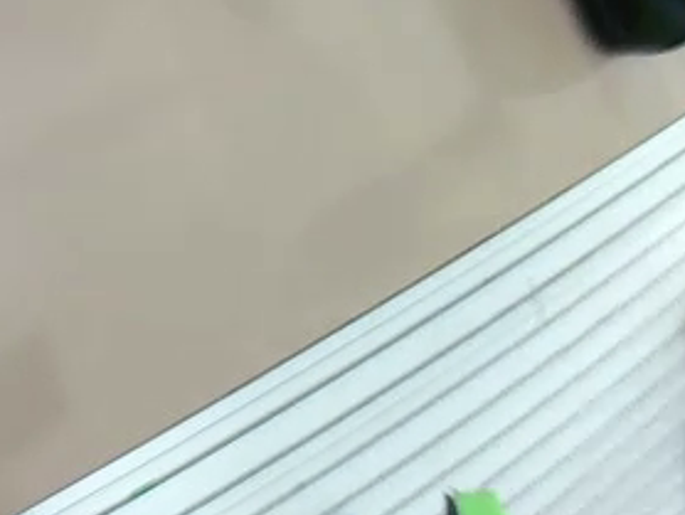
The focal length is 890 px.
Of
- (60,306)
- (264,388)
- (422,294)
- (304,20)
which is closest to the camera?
(60,306)

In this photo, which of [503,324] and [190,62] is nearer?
[190,62]

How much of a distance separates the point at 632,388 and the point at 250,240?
18.91 inches

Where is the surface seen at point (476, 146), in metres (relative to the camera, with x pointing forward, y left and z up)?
(0.519, -0.080, 0.065)

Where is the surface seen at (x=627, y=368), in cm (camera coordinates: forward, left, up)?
(78.4, -26.2, -9.8)

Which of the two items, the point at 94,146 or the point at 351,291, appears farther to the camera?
the point at 351,291

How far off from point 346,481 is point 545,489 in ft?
0.664

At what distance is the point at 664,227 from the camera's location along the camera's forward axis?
80.1cm

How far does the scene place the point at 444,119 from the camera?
19.94 inches

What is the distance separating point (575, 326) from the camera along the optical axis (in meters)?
0.749

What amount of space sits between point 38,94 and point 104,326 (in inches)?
4.52

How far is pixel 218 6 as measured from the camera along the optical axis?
436mm

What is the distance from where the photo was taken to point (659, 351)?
2.641 feet

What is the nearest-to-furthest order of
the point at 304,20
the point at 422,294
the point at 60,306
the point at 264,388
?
the point at 60,306, the point at 304,20, the point at 264,388, the point at 422,294

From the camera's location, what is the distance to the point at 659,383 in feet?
2.649

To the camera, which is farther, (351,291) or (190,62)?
(351,291)

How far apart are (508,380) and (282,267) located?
0.321 meters

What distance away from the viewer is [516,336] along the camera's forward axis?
717mm

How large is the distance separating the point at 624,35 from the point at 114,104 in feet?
1.041

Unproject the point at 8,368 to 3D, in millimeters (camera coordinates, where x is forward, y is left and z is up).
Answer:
(390, 154, -52)

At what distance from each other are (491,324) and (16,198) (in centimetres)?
42.0

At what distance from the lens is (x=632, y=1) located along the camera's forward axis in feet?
1.662

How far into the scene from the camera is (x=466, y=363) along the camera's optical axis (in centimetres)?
69.3
